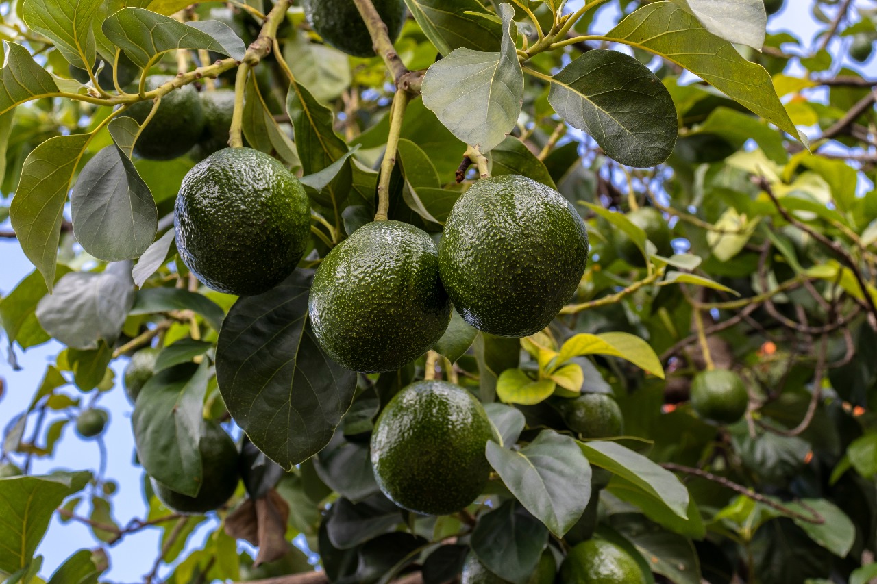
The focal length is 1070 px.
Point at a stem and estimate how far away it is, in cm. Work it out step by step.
Pixel: (390, 153)
Opposite edges: (369, 3), (379, 220)
Size in the image = √((379 − 369)² + (220 − 3)²) = 217 px
True size ≈ 12.9 cm
Distance = focal length × true size ÷ size in the image = 1070 × 12.9 ÷ 217 = 63.6 cm
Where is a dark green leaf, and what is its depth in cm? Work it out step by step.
Pixel: (281, 374)
Opposite edges: (262, 294), (303, 461)
Size in the image = √((303 − 262)² + (461 − 294)²) = 172 px
True size ≈ 10.7 cm
Distance = focal length × true size ÷ size in the image = 1070 × 10.7 ÷ 172 = 66.6 cm
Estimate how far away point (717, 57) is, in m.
0.59
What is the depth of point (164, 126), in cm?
80.1
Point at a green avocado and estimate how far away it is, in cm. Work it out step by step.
Pixel: (512, 255)
Opposite edges: (501, 336), (523, 176)
Size in the image = √((523 − 501)² + (336 − 176)²) = 162 px
True size ≈ 8.6 cm
Distance = focal length × true size ÷ size in the image = 1070 × 8.6 ÷ 162 = 56.8 cm
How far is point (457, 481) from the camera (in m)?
0.67
